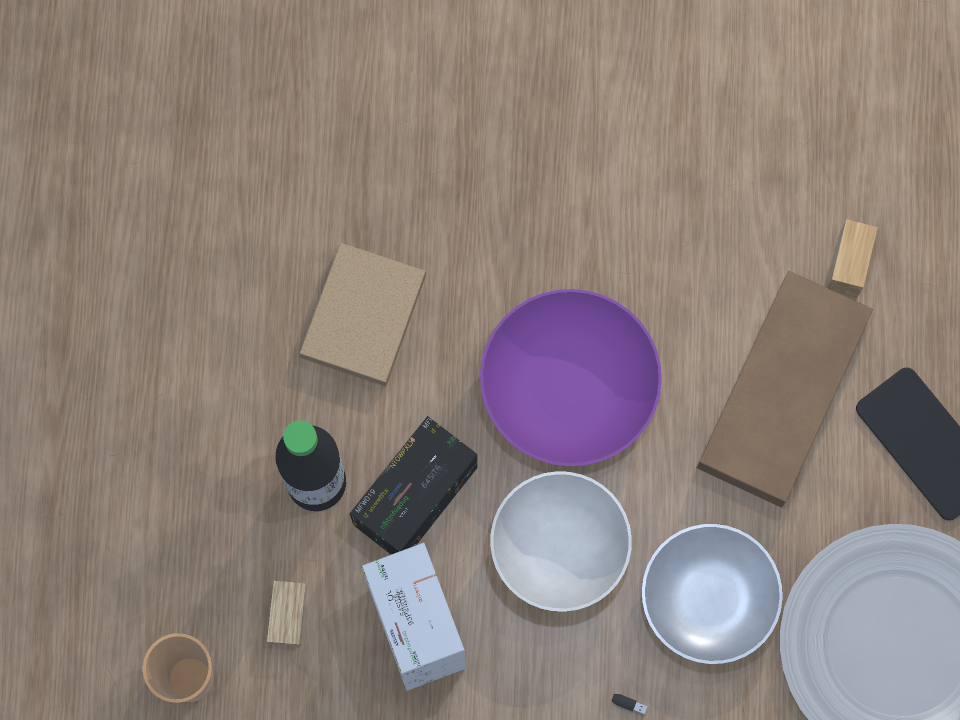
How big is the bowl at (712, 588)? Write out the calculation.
Physical span ≈ 13.7 cm
Edges: (712, 524), (712, 663)
Span in pixels = 663 - 524 = 139 px
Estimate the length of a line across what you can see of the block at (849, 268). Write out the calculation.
Physical span ≈ 7.3 cm
Edges: (843, 293), (860, 223)
Span in pixels = √((860 - 843)² + (293 - 223)²) = 72 px
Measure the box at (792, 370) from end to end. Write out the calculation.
Physical span ≈ 22.3 cm
Edges: (739, 487), (830, 290)
Span in pixels = √((830 - 739)² + (487 - 290)²) = 217 px
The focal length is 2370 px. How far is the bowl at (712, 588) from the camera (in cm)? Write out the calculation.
Distance from the camera = focal length · physical span / span in pixels = 2370 · 13.7 / 139 = 233.6 cm
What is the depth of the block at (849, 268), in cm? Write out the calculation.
Distance from the camera = focal length · physical span / span in pixels = 2370 · 7.3 / 72 = 240.3 cm
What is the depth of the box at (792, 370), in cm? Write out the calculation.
Distance from the camera = focal length · physical span / span in pixels = 2370 · 22.3 / 217 = 243.6 cm
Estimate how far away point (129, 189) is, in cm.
244.6
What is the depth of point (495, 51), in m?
2.48
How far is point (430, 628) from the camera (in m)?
2.17
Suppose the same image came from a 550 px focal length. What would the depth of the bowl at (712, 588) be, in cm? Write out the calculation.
Distance from the camera = focal length · physical span / span in pixels = 550 · 13.7 / 139 = 54.2 cm
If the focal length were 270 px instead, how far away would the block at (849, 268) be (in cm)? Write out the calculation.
Distance from the camera = focal length · physical span / span in pixels = 270 · 7.3 / 72 = 27.4 cm
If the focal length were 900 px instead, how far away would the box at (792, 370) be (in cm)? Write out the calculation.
Distance from the camera = focal length · physical span / span in pixels = 900 · 22.3 / 217 = 92.5 cm
